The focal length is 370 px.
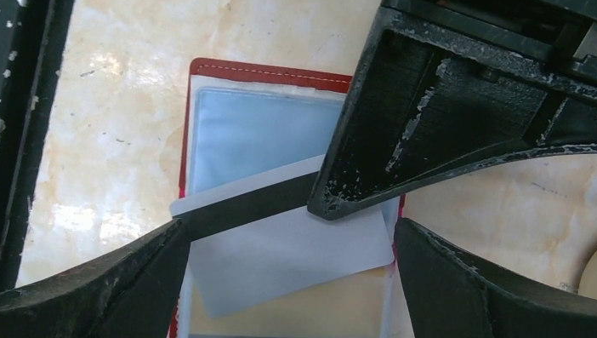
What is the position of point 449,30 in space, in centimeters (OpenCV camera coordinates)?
(4.2, -3.8, 10.2)

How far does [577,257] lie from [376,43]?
0.169m

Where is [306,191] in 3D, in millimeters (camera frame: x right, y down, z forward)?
(3, 9, 157)

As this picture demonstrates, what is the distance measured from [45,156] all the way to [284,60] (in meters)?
0.114

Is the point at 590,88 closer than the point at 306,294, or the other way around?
the point at 590,88

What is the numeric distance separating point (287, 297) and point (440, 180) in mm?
82

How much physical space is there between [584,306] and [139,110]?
0.166 m

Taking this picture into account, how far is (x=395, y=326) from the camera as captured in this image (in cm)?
18.2

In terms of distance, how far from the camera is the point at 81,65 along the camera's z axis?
161 mm

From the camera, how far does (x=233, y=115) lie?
0.159 m

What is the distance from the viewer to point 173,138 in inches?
6.56

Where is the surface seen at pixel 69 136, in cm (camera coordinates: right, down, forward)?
(-10.1, -1.4, 16.2)

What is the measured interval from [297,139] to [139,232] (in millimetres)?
84

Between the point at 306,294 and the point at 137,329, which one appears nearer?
the point at 137,329

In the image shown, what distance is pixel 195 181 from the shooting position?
0.161m

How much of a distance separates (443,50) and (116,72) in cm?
13.5

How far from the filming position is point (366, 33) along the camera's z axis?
172mm

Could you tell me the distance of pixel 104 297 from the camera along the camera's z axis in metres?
0.083

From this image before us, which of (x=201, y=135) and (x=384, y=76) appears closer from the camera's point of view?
(x=384, y=76)

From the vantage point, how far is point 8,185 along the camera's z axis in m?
0.163

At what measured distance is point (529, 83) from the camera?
0.349ft

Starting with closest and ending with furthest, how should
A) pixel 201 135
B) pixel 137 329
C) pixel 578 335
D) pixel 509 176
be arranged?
pixel 578 335
pixel 137 329
pixel 201 135
pixel 509 176

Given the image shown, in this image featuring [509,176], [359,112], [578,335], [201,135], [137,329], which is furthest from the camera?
[509,176]
